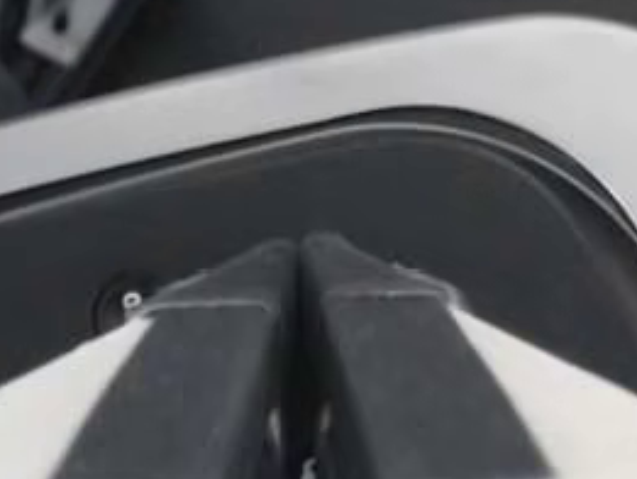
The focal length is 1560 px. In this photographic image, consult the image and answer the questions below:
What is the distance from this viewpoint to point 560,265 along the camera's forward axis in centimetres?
16.1

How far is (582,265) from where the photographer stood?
0.16 metres

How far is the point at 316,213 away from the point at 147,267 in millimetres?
18

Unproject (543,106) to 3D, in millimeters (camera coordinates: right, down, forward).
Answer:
(24, -14, 168)

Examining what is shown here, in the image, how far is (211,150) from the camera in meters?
0.17

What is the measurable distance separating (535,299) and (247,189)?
0.106 feet

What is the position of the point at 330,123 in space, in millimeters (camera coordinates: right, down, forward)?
(1, -13, 169)

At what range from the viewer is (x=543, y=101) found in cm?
16.8

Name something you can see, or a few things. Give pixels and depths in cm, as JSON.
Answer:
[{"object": "dark lid", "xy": [503, 174], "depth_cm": 16.4}]

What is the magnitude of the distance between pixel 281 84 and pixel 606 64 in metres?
0.04

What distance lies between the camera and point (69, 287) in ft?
0.53

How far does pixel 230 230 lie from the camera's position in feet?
0.54

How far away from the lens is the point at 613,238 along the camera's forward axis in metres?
0.16

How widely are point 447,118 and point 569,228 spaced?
1.8 centimetres

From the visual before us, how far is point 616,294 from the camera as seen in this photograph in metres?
0.16
